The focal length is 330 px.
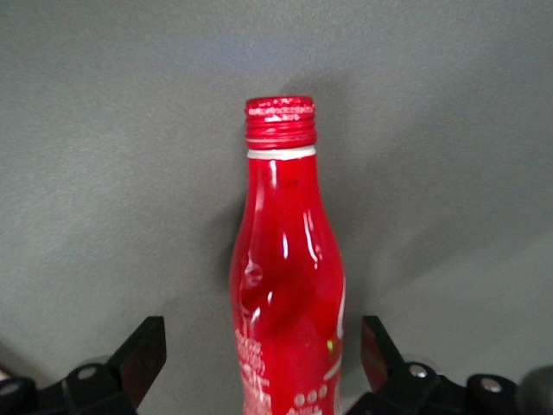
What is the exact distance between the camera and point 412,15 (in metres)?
0.14

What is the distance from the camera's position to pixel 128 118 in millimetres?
150

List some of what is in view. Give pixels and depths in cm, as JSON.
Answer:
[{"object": "coke bottle", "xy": [285, 286], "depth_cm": 12.4}]

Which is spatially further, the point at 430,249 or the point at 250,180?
the point at 430,249

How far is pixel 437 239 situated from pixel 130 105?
0.534 ft

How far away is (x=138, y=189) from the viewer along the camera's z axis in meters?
0.16

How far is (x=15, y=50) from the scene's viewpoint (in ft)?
0.46

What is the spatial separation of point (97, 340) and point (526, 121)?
0.25 meters

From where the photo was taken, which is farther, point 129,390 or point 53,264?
point 53,264

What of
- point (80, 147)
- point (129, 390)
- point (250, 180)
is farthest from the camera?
point (80, 147)

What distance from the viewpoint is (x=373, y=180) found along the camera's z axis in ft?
0.53

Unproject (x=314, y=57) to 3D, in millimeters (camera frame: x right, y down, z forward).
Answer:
(15, -66, 145)

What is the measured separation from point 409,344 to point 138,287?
0.15m

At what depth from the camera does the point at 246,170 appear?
158mm

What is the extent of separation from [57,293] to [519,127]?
9.70 inches

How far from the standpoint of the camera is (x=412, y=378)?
3.60 inches

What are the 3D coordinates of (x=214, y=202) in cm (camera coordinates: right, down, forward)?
(-3.2, -0.3, 16.2)

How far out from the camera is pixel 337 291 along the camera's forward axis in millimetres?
133
